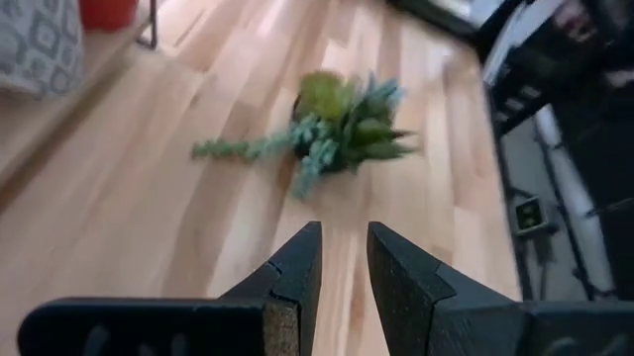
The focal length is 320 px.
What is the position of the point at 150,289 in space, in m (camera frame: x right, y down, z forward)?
(-0.134, 0.086, 0.253)

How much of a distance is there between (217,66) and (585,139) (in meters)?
2.839

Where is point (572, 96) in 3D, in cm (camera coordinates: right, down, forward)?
(58.7, -19.7, 73.6)

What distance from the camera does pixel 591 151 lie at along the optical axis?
88.97 inches

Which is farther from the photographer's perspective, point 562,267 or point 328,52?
point 328,52

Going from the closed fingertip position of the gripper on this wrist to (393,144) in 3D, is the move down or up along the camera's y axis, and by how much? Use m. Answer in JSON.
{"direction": "up", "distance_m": 0.052}

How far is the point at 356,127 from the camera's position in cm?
29.2

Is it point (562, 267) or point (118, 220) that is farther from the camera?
point (562, 267)

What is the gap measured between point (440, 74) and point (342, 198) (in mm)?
365

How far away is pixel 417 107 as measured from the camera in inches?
20.10

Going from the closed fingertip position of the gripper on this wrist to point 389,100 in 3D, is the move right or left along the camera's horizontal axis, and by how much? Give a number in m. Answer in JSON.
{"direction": "right", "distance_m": 0.059}

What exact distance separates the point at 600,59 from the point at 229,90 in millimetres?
768

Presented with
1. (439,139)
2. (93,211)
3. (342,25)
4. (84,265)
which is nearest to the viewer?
(84,265)

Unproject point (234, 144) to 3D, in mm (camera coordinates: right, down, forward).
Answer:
(-90, -38, 340)

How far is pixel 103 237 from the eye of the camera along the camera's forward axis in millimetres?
259

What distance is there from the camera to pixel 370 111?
29.7 centimetres

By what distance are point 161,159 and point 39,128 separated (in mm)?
94

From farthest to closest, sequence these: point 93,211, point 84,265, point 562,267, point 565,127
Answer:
point 565,127 → point 562,267 → point 93,211 → point 84,265

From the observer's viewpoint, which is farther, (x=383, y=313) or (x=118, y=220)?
(x=118, y=220)

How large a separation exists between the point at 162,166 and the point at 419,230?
0.292 metres

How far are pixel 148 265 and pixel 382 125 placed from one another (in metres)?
0.232

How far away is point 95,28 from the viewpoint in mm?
292

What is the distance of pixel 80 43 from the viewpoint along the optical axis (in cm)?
23.9

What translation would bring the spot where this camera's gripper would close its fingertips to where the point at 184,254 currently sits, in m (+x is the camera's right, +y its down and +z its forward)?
(-0.126, 0.044, 0.166)

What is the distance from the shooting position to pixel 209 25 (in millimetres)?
425

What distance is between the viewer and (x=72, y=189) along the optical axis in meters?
0.267

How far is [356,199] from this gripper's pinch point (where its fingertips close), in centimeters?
26.7
